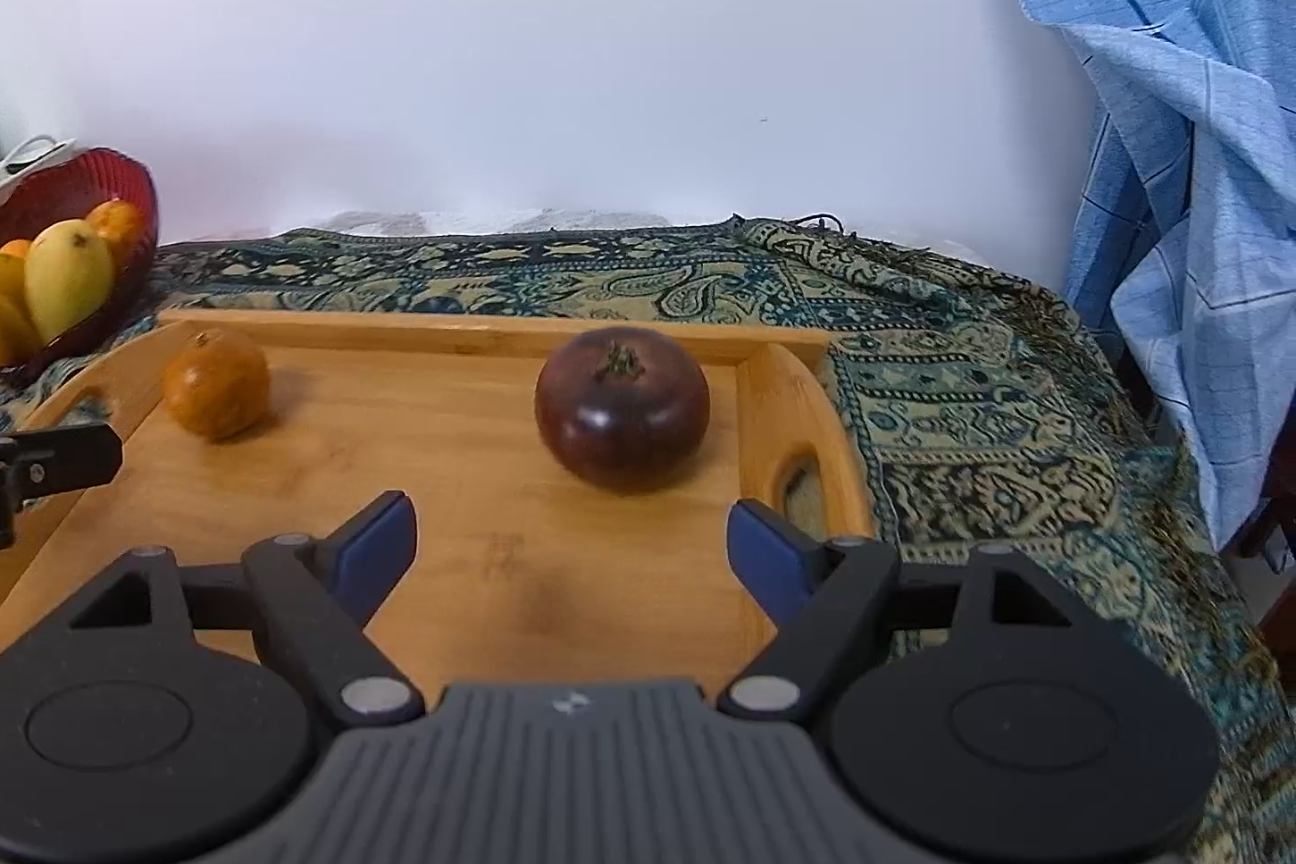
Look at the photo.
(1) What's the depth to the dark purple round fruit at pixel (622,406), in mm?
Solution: 227
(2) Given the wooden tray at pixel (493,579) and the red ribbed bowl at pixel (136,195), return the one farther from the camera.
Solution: red ribbed bowl
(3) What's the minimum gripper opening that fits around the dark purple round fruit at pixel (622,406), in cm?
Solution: 6.4
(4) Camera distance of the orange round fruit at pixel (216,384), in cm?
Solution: 26.2
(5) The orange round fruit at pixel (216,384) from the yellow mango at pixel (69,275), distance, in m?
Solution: 0.205
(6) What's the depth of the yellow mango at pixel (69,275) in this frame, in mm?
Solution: 347
